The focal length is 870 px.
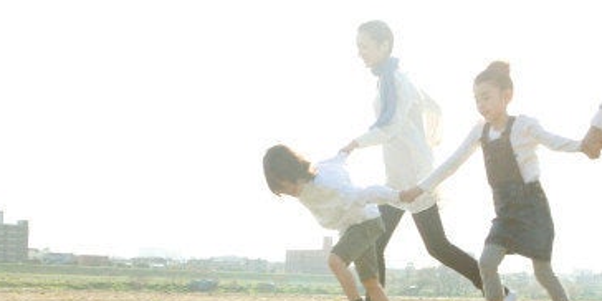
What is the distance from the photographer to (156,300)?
19749mm

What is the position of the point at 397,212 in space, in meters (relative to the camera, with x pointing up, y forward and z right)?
(-0.56, 7.94, 0.88)

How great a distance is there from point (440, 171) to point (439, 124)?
5.23 feet

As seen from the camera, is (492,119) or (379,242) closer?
(492,119)

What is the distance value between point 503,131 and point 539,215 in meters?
0.65

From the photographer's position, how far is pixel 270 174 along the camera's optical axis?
22.4ft

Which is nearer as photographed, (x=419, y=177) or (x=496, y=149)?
(x=496, y=149)

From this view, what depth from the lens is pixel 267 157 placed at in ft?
22.6

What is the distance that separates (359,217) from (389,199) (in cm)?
59

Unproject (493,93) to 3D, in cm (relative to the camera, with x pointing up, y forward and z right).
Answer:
(41, 636, 140)

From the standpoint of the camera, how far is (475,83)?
6.44 metres

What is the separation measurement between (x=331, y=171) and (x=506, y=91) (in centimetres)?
154

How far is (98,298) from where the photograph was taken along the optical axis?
2013cm

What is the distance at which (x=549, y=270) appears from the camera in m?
6.28

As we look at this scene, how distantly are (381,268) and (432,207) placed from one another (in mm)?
857

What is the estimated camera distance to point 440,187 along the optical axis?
7.59 meters

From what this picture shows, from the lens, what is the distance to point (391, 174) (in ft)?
25.7

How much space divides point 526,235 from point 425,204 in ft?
4.82

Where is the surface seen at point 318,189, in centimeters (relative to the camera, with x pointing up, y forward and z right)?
(-31, 703, 14)

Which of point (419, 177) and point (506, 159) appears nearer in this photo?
point (506, 159)

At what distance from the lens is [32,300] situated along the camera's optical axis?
18153 mm
